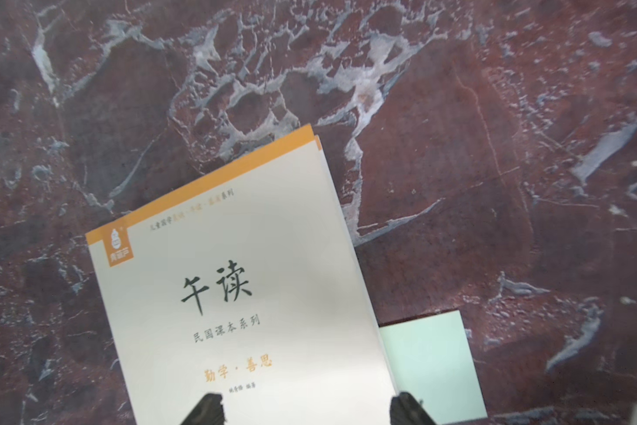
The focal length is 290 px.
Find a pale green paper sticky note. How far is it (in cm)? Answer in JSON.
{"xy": [427, 345], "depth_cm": 15.4}
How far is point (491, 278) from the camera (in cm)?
14.9
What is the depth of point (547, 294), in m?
0.145
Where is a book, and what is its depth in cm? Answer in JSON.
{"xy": [238, 308], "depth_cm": 17.0}
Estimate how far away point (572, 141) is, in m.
0.142
